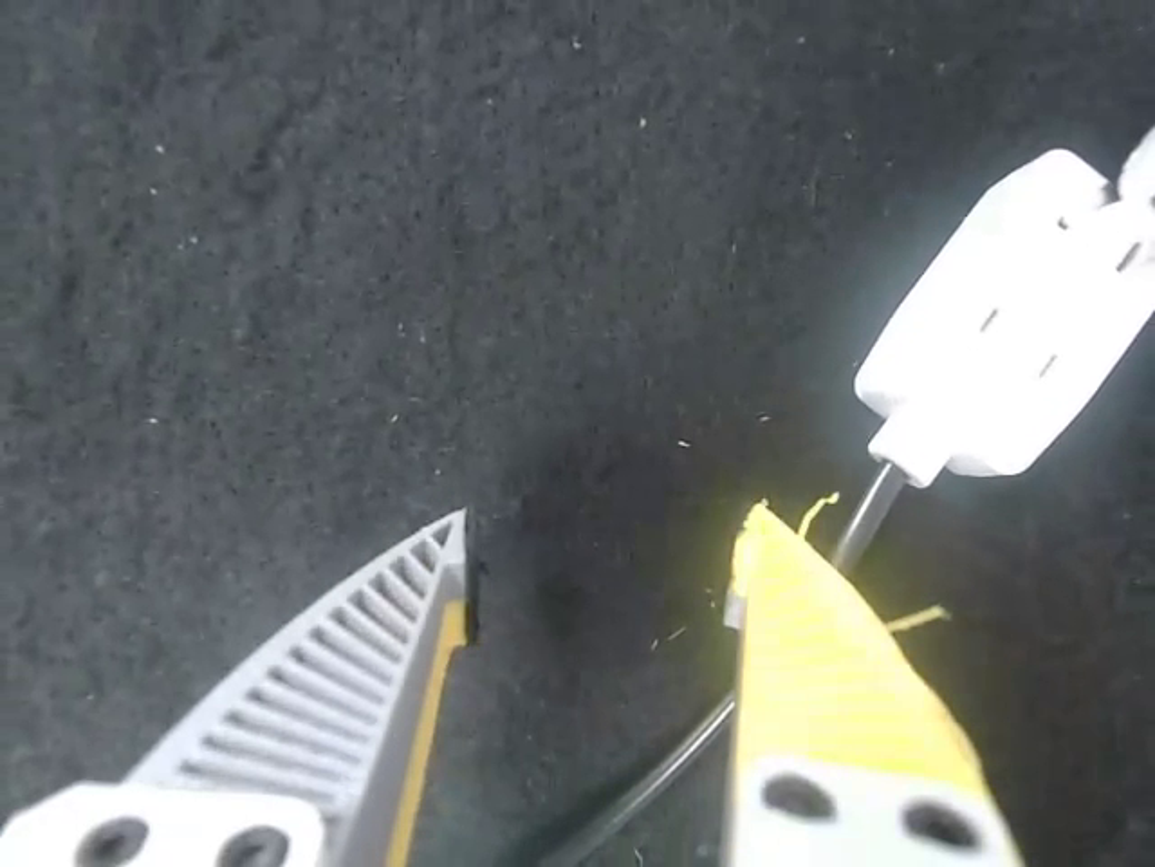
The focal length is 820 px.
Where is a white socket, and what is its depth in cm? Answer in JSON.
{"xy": [1009, 336], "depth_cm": 13.1}
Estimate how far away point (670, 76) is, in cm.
15.1
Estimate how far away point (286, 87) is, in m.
0.15
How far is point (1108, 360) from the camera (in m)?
0.13
